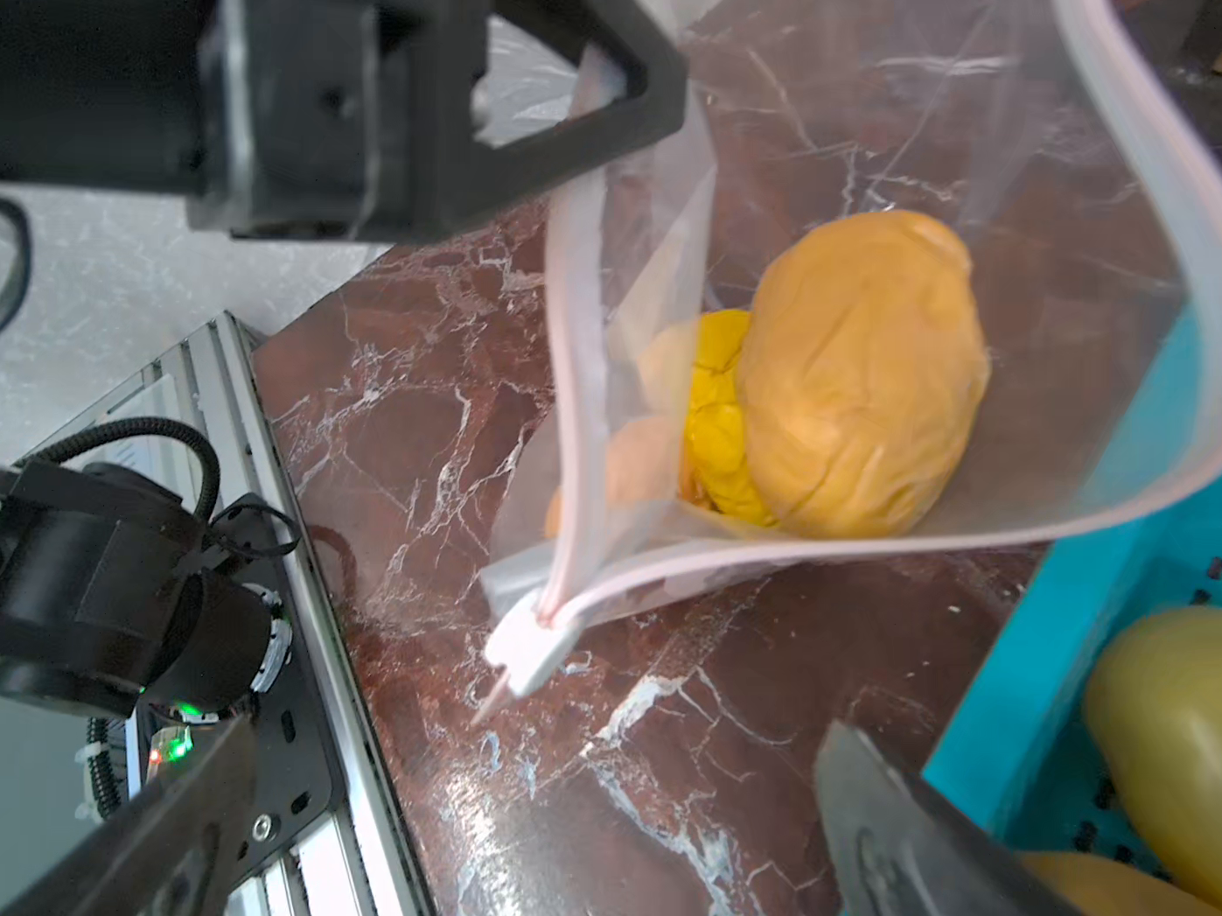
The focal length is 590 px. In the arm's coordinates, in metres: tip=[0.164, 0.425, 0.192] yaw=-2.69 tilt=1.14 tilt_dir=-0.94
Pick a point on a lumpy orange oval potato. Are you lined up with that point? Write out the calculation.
Lumpy orange oval potato: pixel (862, 362)
Where the gripper would land, going straight down: (692, 830)
Offset right in the picture ~ 0.076 m
Offset up in the picture ~ 0.085 m
Picture right, in the arm's axes = (cos(yaw), sin(yaw)) = (cos(-2.69), sin(-2.69)) = (-0.900, -0.436)
Picture up, in the arm's axes = (-sin(yaw), cos(yaw)) = (0.436, -0.900)
Move = offset right * picture right + offset up * picture up = 0.076 * (-0.900, -0.436) + 0.085 * (0.436, -0.900) = (-0.031, -0.110) m
Target = tip + move = (0.164, 0.425) + (-0.031, -0.110) = (0.133, 0.315) m
Length of the move = sqrt((-0.031)**2 + (-0.110)**2) = 0.114 m
Lined up (within 0.02 m)? 0.114 >= 0.02, so no
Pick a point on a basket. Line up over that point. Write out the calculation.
Basket: pixel (1183, 552)
Where the gripper would land, going straight down: (692, 830)
Offset right in the picture ~ 0.192 m
Offset up in the picture ~ 0.078 m
Picture right, in the arm's axes = (cos(yaw), sin(yaw)) = (cos(-2.69), sin(-2.69)) = (-0.900, -0.436)
Picture up, in the arm's axes = (-sin(yaw), cos(yaw)) = (0.436, -0.900)
Move = offset right * picture right + offset up * picture up = 0.192 * (-0.900, -0.436) + 0.078 * (0.436, -0.900) = (-0.139, -0.154) m
Target = tip + move = (0.164, 0.425) + (-0.139, -0.154) = (0.025, 0.271) m
Length of the move = sqrt((-0.139)**2 + (-0.154)**2) = 0.207 m
Lined up before the move (within 0.02 m)? 0.207 >= 0.02, so no
